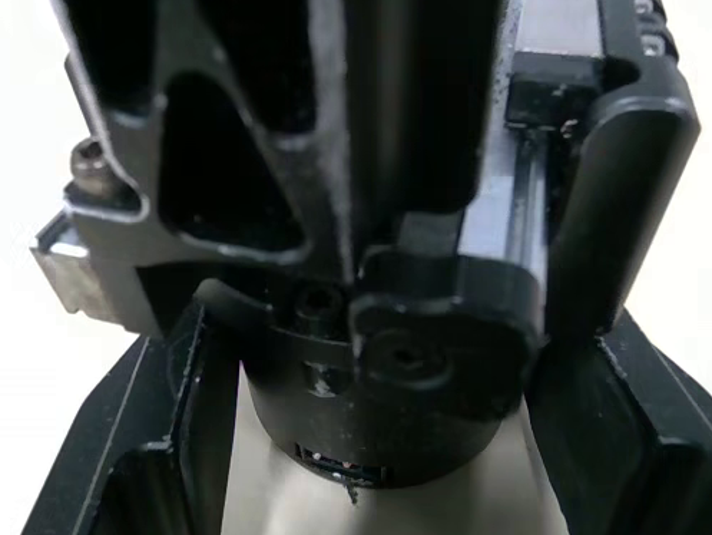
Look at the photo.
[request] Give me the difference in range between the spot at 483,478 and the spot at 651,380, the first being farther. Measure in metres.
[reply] 0.028
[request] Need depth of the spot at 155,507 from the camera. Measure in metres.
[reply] 0.062
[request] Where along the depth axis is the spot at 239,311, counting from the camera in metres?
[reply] 0.070
